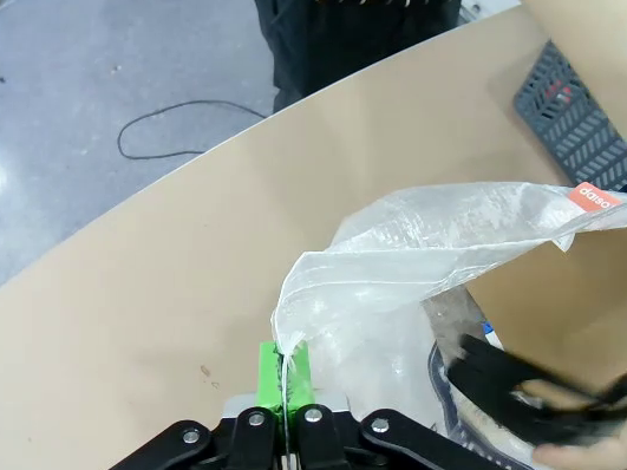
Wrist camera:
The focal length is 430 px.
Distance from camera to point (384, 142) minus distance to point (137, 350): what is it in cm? approx. 6.8 cm
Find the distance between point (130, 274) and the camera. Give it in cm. approx. 35.0 cm
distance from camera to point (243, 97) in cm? approx. 144.0 cm
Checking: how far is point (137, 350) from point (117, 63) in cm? approx. 152.0 cm
